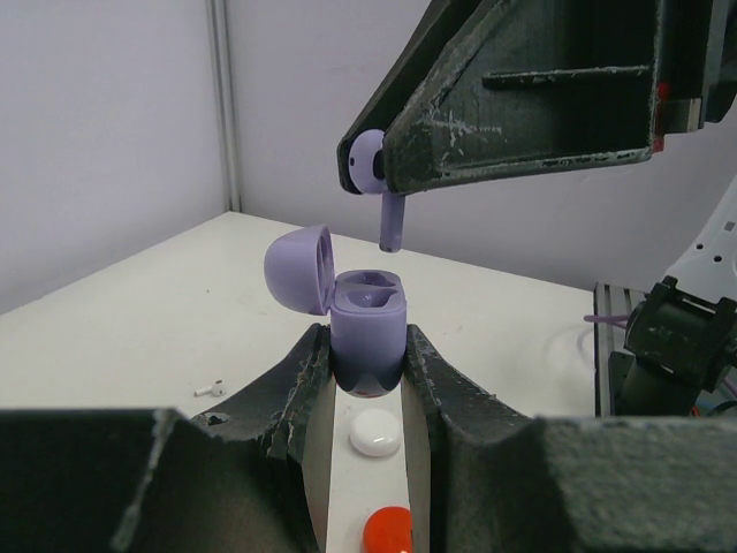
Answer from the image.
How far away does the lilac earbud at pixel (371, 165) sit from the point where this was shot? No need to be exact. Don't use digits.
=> one hundred eleven millimetres
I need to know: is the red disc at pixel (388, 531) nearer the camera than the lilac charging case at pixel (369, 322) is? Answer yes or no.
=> no
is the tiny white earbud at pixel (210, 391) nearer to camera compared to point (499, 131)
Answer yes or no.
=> no
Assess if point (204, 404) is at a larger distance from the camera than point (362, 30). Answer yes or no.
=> no
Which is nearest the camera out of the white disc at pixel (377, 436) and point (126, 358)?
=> the white disc at pixel (377, 436)
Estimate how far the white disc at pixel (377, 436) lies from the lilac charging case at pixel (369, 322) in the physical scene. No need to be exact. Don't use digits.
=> three hundred twenty-six millimetres
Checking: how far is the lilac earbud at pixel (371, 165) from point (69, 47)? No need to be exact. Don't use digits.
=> six hundred eighty-three millimetres
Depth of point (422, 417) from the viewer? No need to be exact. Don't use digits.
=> eighty-four millimetres
